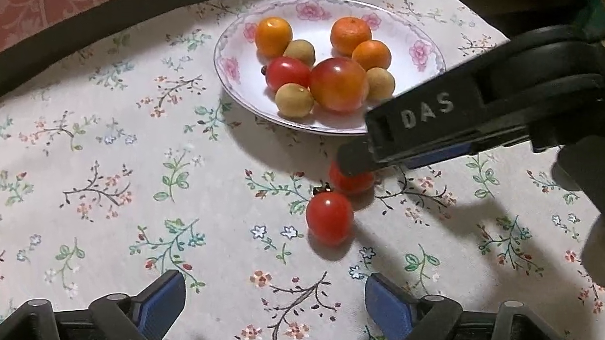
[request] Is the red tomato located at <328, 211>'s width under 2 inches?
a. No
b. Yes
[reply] b.
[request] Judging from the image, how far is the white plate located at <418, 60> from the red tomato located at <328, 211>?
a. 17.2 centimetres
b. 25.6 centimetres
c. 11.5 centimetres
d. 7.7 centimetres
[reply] a.
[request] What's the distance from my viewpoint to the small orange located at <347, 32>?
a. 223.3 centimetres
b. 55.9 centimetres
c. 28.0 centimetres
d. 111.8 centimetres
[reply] c.
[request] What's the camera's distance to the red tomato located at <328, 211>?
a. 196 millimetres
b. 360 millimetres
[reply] a.
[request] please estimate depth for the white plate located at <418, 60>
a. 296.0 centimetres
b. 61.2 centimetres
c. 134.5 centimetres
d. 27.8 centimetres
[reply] d.
